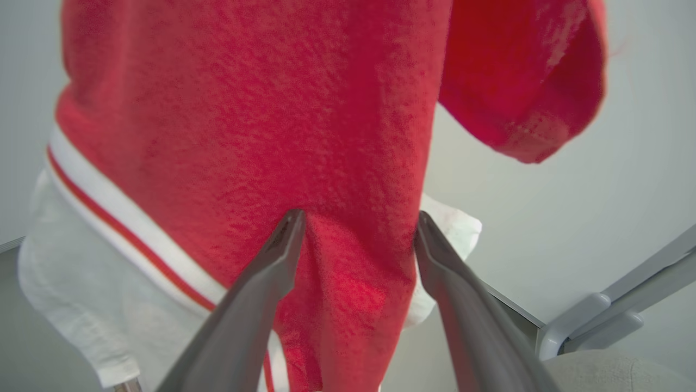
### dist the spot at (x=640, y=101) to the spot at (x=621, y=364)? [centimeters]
39.9 cm.

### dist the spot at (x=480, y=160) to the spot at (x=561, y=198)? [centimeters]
17.3 cm.

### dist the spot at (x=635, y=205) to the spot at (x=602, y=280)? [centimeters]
17.2 cm.

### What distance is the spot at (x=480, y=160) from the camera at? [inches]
22.7 in.

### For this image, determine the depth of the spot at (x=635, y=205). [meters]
0.449 m.

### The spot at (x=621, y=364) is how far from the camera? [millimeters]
321 mm.

